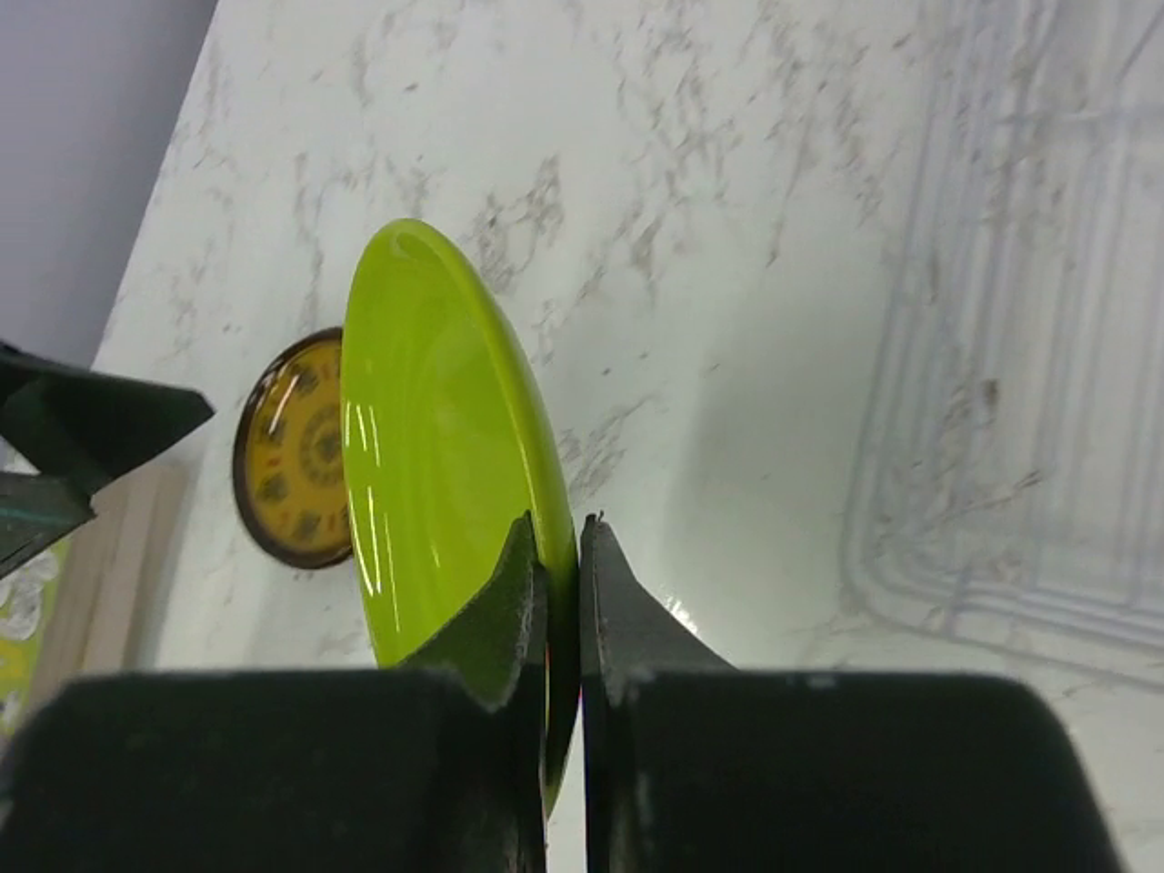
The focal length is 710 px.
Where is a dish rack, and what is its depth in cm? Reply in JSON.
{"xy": [1004, 522], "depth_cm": 29.2}
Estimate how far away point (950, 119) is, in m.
0.332
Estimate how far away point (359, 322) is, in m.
0.215
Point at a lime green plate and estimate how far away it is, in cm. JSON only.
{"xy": [450, 455], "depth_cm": 20.6}
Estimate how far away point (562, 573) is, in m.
0.118
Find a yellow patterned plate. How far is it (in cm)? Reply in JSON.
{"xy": [288, 446], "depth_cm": 47.9}
